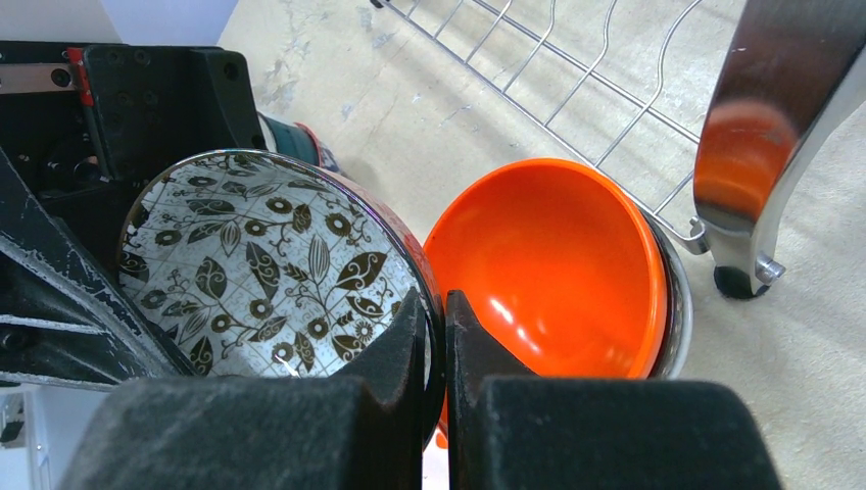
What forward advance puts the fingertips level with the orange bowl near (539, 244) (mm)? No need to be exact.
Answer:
roughly 47 mm
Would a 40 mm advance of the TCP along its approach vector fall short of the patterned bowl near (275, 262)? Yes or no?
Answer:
no
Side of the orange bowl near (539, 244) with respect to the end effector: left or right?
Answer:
right
